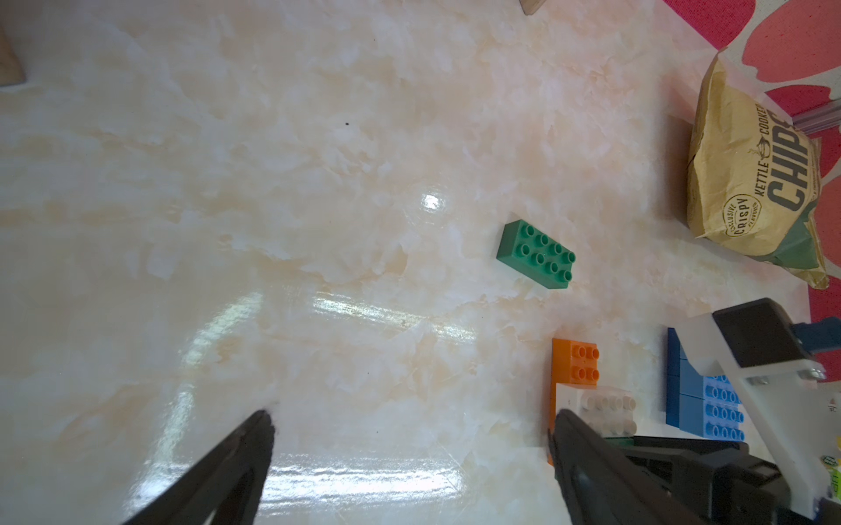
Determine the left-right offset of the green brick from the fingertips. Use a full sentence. For the fingers to line up with the green brick, the hand should shift 3.6 inches right.
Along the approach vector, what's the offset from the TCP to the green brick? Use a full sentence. The green brick lies ahead of the gripper tips, along the gripper axis, by 5.9 inches.
